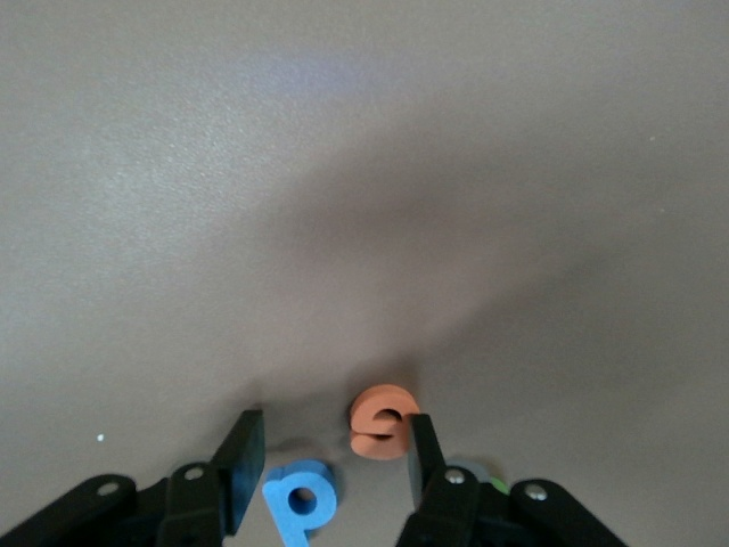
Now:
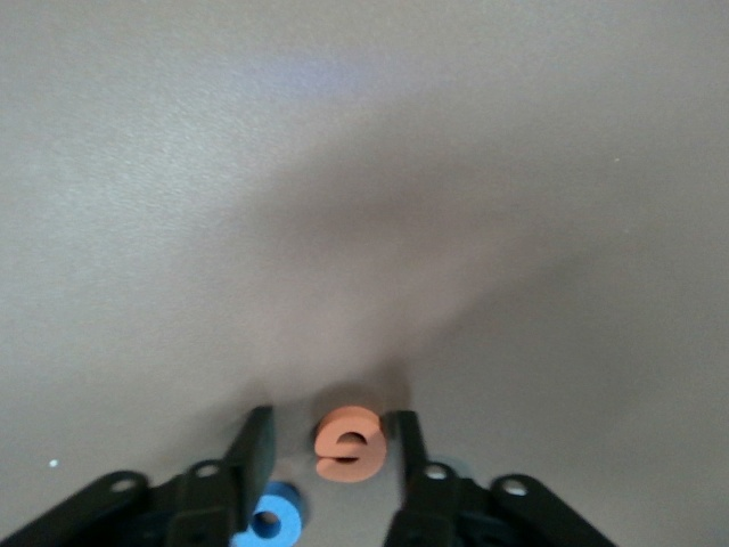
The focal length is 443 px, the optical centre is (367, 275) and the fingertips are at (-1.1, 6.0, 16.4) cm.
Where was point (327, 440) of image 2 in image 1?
[364, 416]
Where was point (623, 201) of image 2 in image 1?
[637, 201]
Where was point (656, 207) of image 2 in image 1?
[672, 207]
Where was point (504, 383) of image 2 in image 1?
[524, 381]
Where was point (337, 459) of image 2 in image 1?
[373, 436]
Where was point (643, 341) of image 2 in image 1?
[662, 340]
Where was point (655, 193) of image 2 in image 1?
[670, 192]
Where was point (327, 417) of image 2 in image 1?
[362, 395]
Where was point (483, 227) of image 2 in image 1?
[497, 227]
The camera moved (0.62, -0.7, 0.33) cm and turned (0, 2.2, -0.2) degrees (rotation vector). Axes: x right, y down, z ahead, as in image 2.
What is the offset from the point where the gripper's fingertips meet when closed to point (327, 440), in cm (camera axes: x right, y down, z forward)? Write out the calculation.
In image 1: (364, 416)
Lens distortion: small
With the camera's turn undone = (364, 416) rotated by (0, -2.2, 0.2) degrees = (346, 416)
Disparity in y = 416 - 440 = -24 px
Pixels from centre = 416 - 275 = 141 px
Depth = (focal length * move down - pixels from centre * move ahead) / disparity = (443 * (-0.7) - 141 * 0.33) / (-24) = (-310.1 - 46.53) / (-24) = -356.63 / (-24) = 14.9 cm
Right of the camera = (x - centre x) * depth / focal length = (327 - 367) * 14.9 / 443 = -1.3 cm
Down from the camera = (y - centre y) * depth / focal length = (440 - 275) * 14.9 / 443 = 5.5 cm
Offset = (right, down, depth) - fingertips = (-1.3, 5.5, 14.9) - (-1.1, 6.0, 16.4) = (-0.2, -0.5, -1.5) cm
Between the fingers? yes
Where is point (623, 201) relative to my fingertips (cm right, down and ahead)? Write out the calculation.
In image 1: (637, 201)
Lens distortion: small
With the camera's turn undone = (637, 201) rotated by (0, -2.2, 0.2) degrees = (614, 204)
Disparity in x = 614 - 623 = -9 px, too small to triangulate
Estimated depth ~ 14.8 cm
Right of the camera = (x - centre x) * depth / focal length = (623 - 367) * 14.8 / 443 = 8.6 cm
Down from the camera = (y - centre y) * depth / focal length = (201 - 275) * 14.8 / 443 = -2.5 cm
Offset = (right, down, depth) - fingertips = (8.6, -2.5, 14.8) - (-1.1, 6.0, 16.4) = (9.7, -8.5, -1.6) cm
Between the fingers? no
